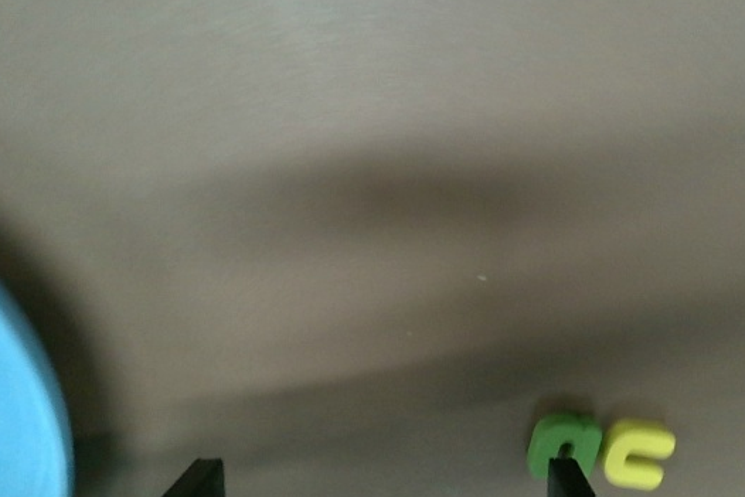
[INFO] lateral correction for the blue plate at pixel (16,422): Left.
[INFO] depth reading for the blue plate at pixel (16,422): 17.4cm.
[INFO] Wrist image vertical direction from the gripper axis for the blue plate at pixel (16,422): Up.
